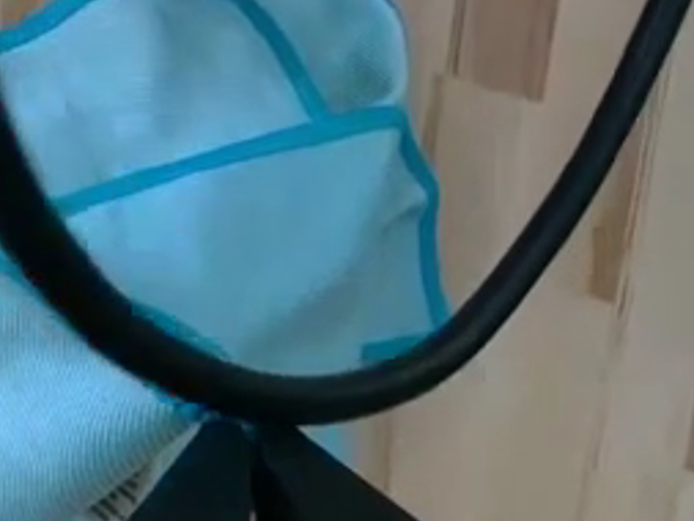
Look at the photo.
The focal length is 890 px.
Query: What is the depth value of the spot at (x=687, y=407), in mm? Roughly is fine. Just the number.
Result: 358
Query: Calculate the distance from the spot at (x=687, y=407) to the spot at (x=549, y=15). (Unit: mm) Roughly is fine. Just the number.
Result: 154
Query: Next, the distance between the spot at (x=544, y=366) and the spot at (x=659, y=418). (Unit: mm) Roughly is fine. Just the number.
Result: 55
